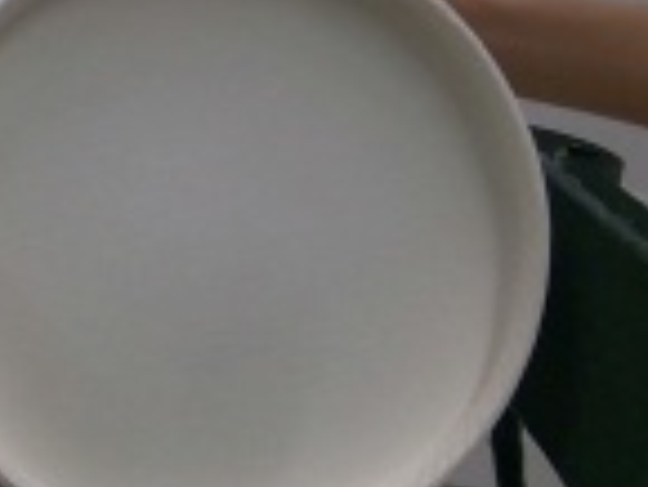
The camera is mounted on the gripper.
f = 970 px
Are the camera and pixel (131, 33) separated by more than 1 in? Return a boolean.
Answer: True
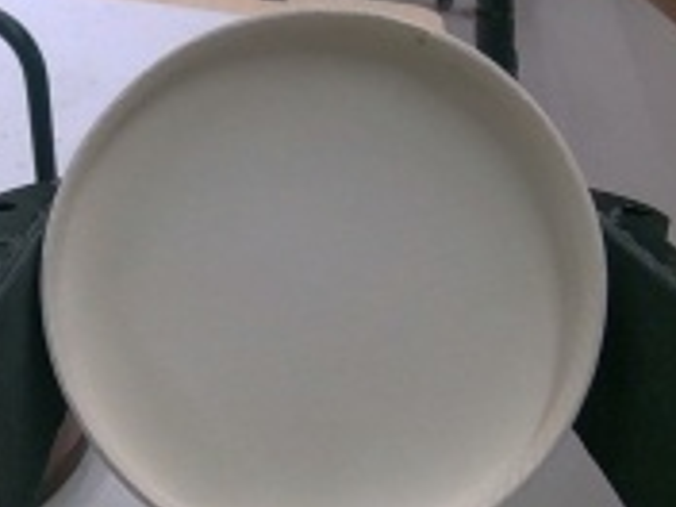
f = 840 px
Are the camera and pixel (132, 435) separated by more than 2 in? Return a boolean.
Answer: True
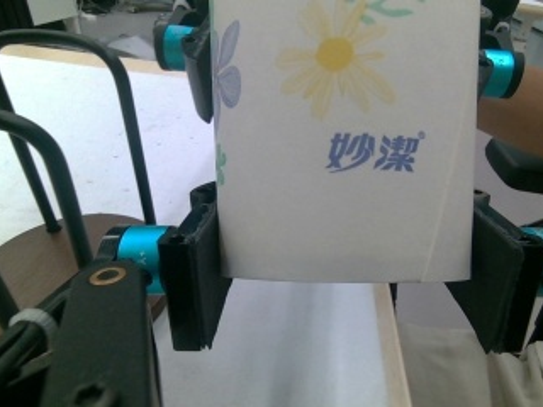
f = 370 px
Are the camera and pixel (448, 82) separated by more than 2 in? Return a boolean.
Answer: True
